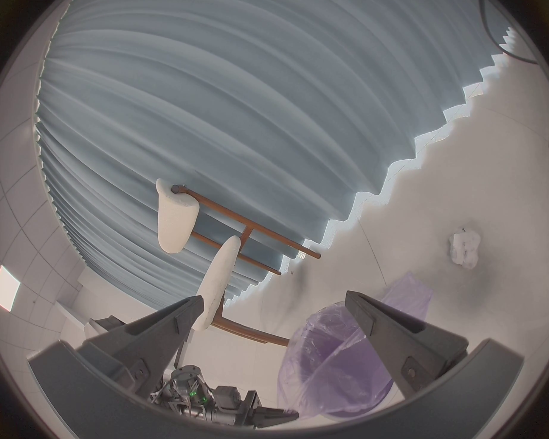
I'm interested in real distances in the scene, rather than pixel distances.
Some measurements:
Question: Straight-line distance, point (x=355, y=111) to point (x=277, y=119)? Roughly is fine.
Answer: 27 centimeters

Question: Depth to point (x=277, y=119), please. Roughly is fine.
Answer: 48 centimeters

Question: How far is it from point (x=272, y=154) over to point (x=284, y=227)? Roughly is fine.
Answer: 36 centimeters

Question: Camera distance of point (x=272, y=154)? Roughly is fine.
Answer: 53 centimeters

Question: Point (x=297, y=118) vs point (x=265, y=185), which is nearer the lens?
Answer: point (x=297, y=118)

